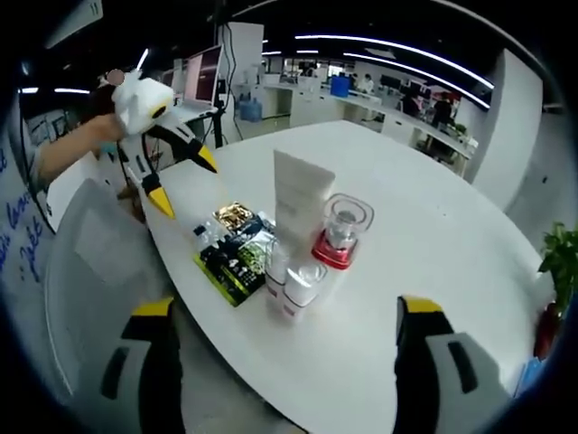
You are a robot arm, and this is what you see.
### Give the depth of the spot at (428,271) relative to the camera.
A: 281 mm
B: 132 mm
C: 595 mm
A

### Compute the norm of the vector from the spot at (146,314) to the spot at (340,325).
A: 228 mm
B: 467 mm
A

### Distance of the spot at (257,54) from camera < 2300 mm?
A: Yes
B: No
B

### Depth estimate for the spot at (386,82), please.
A: 11659 mm
B: 6166 mm
C: 3260 mm
C

